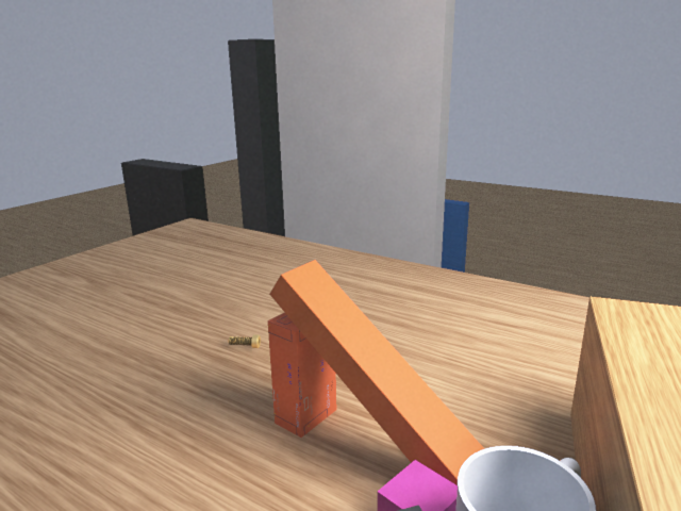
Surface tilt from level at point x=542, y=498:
89 deg
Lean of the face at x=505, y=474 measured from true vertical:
0 deg
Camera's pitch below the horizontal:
20 deg
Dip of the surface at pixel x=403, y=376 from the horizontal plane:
35 deg
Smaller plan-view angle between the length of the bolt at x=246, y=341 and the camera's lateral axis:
6 deg
